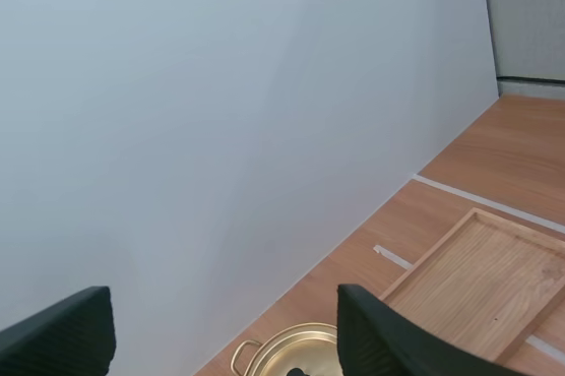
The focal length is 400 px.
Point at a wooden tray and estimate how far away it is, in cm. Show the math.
Pixel: (484, 288)
Edges: (443, 237), (536, 325)
Size in the image = √((536 − 443)² + (325 − 237)²) = 128 px
True size ≈ 16.5 cm
Depth = focal length × true size ÷ size in the image = 400 × 16.5 ÷ 128 = 51.6 cm
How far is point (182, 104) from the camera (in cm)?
47.6
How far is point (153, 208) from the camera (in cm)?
50.6
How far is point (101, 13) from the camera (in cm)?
40.0
